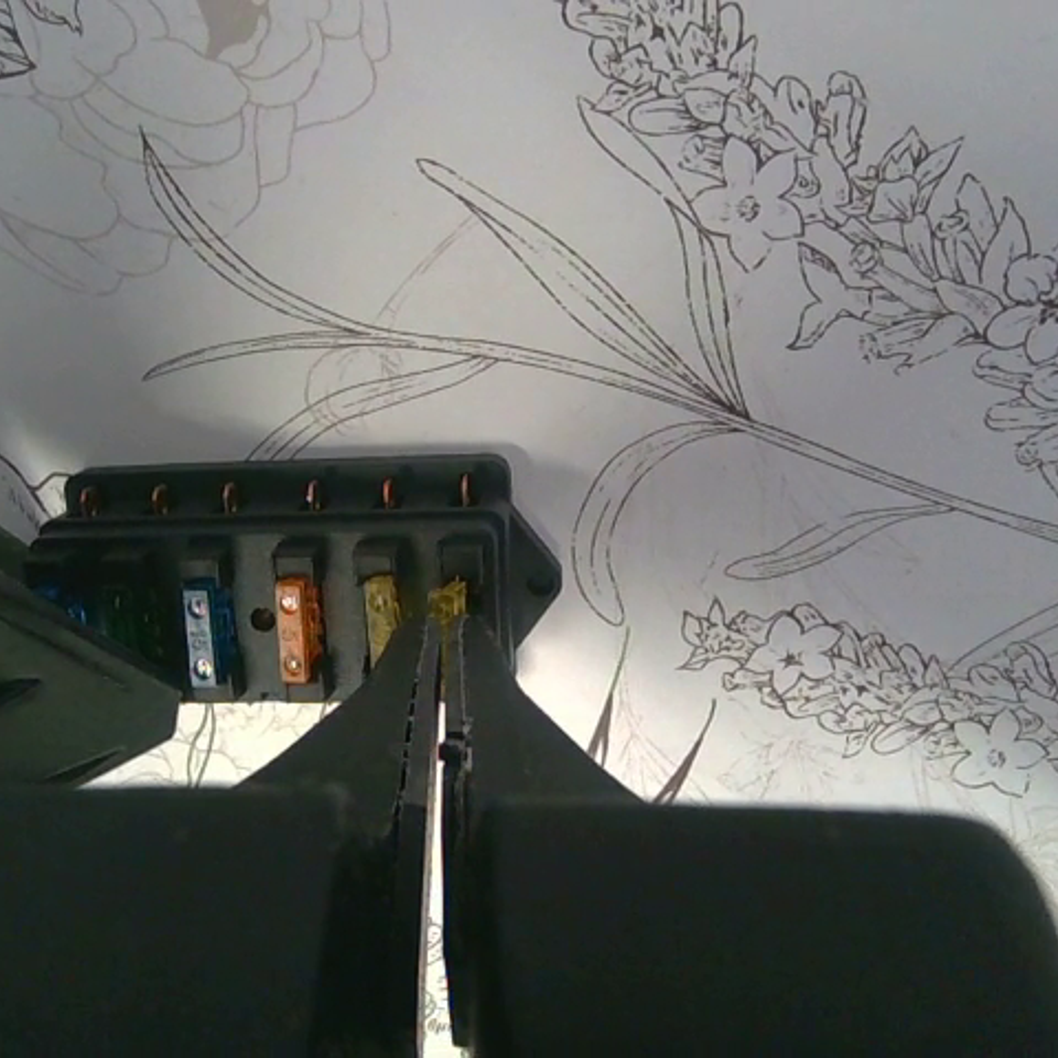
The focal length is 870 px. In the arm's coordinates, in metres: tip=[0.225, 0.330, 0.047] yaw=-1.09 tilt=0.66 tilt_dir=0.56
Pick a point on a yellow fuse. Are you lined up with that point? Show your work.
Yellow fuse: pixel (380, 589)
Spot straight below the gripper: (427, 612)
Offset right in the picture: about -0.008 m
Offset up in the picture: about 0.006 m
Picture right, in the arm's axes = (cos(yaw), sin(yaw)) = (cos(-1.09), sin(-1.09)) = (0.462, -0.887)
Picture up, in the arm's axes = (-sin(yaw), cos(yaw)) = (0.887, 0.462)
Move = offset right * picture right + offset up * picture up = -0.008 * (0.462, -0.887) + 0.006 * (0.887, 0.462) = (0.002, 0.010) m
Target = tip + move = (0.225, 0.330) + (0.002, 0.010) = (0.227, 0.340) m
Length of the move = sqrt(0.002^2 + 0.010^2) = 0.010 m
Lined up (within 0.02 m)? 0.010 < 0.02, so yes
